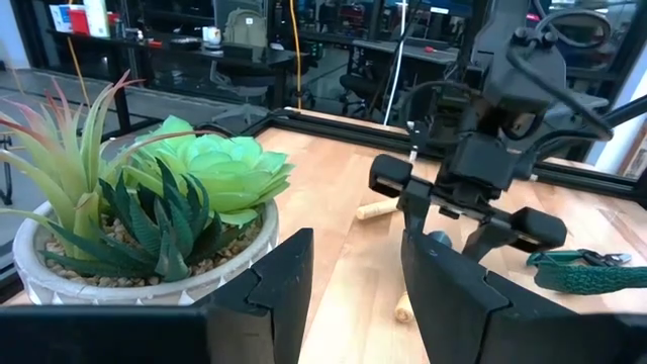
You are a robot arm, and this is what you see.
Input: With respect to the gripper's fingertips, which is closer: the wooden tool handle located at x=382, y=207 or the potted plant located at x=137, y=238?
Options: the potted plant | the wooden tool handle
Output: the potted plant
Input: With the white plant pot located at x=51, y=289 as the reference, is the wooden tool handle located at x=382, y=207 to its left or right in the image?
Options: right | left
Output: right
Input: Does the white plant pot located at x=51, y=289 have to move farther from or closer to the camera to get to the wooden tool handle located at x=382, y=207?
Options: farther | closer
Output: farther
Input: Down or up in the image: which way moves the gripper toward the white plant pot located at x=51, y=289?
Options: up | down
Output: down
